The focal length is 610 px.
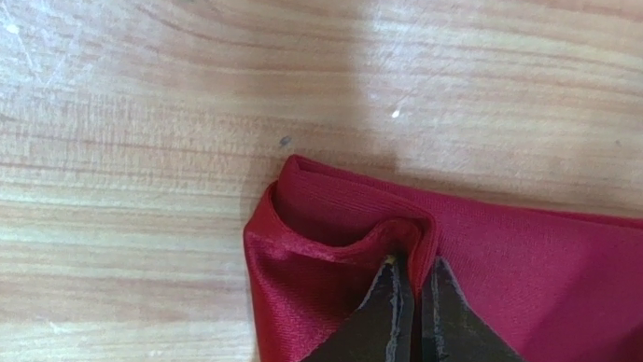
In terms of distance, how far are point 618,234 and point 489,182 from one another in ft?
0.145

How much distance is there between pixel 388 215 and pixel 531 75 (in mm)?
47

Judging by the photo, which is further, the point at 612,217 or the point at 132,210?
the point at 612,217

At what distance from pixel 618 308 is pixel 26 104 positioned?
6.47 inches

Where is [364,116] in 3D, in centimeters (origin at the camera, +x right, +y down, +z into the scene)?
(1.0, -1.4, 13.6)

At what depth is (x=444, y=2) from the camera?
0.126 m

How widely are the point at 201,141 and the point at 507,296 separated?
0.093m

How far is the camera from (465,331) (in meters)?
0.094

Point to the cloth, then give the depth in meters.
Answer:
(601,301), 0.172 meters

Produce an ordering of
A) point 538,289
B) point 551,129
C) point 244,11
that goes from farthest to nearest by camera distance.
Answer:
point 538,289
point 551,129
point 244,11

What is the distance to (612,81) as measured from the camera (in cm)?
14.0

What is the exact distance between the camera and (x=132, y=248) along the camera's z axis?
14.6 centimetres

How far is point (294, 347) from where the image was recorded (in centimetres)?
15.3

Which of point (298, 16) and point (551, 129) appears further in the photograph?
point (551, 129)

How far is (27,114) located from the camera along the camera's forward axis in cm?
12.7

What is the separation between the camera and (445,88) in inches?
5.32

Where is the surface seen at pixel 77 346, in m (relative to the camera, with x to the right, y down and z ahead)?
(-0.058, 0.040, 0.157)

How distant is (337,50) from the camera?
0.128 meters
